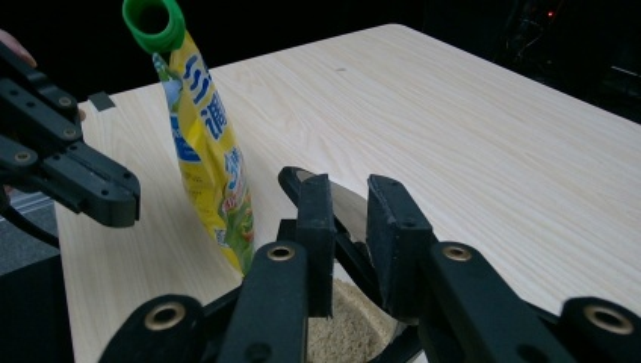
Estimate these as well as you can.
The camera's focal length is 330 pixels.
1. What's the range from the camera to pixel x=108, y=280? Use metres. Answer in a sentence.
The camera is 0.243m from pixel x=108, y=280.
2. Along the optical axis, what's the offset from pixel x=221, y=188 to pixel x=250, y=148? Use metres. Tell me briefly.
0.163m, approximately.
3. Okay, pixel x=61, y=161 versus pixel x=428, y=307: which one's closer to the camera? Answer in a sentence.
That would be pixel x=428, y=307.
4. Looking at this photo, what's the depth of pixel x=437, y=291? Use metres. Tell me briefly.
Close to 0.065m.
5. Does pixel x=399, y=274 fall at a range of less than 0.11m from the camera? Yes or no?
yes
